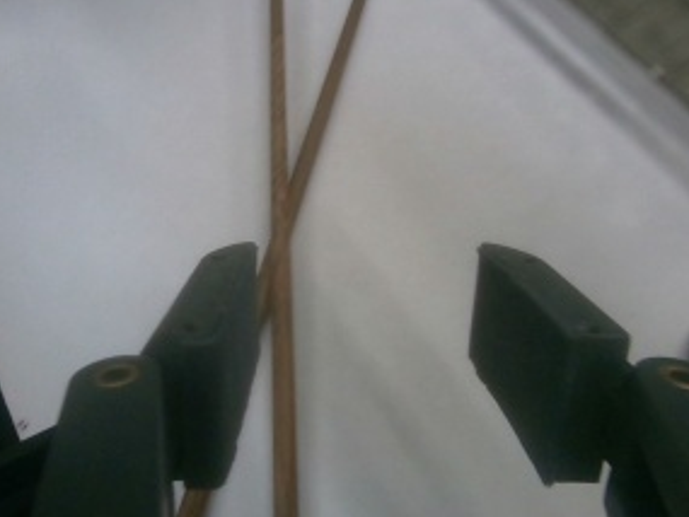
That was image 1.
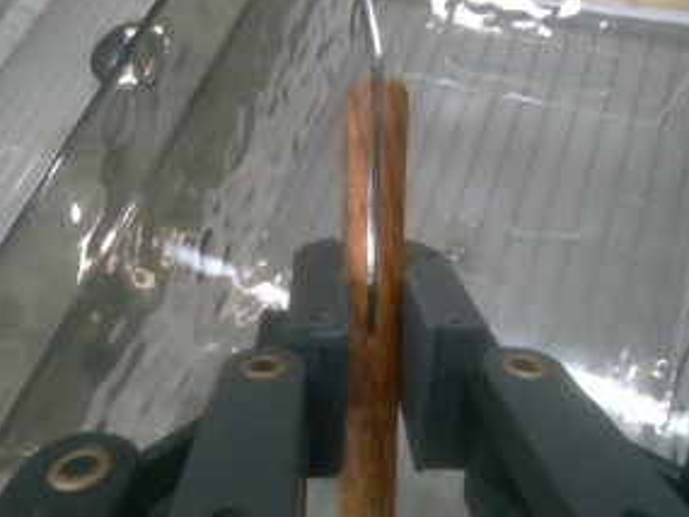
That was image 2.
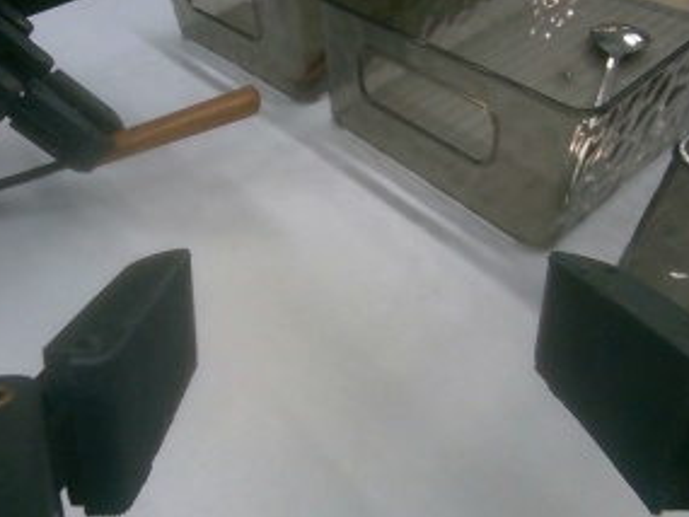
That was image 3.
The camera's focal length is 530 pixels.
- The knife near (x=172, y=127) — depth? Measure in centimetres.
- 24.3 centimetres
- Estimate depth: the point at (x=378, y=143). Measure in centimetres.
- 28.8 centimetres
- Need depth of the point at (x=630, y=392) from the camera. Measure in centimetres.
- 8.1 centimetres
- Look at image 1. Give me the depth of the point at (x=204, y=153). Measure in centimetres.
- 18.2 centimetres
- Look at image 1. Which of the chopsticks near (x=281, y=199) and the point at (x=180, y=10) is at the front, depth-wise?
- the chopsticks near (x=281, y=199)
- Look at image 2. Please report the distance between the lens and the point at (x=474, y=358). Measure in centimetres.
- 7.6 centimetres
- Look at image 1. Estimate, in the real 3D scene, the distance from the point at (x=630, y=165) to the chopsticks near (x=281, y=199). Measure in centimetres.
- 12.1 centimetres
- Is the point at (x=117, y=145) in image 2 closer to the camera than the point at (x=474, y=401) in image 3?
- yes
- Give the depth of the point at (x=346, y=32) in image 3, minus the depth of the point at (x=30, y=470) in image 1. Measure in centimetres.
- 19.4 centimetres
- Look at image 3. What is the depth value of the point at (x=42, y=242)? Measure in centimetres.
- 26.3 centimetres
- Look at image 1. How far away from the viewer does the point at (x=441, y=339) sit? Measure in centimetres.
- 16.0 centimetres
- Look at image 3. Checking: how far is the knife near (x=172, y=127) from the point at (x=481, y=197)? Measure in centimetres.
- 14.8 centimetres
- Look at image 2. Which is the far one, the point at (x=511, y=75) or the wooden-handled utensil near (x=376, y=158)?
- the point at (x=511, y=75)
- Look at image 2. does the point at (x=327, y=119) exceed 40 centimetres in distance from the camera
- no
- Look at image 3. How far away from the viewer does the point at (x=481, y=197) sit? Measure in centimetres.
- 24.5 centimetres
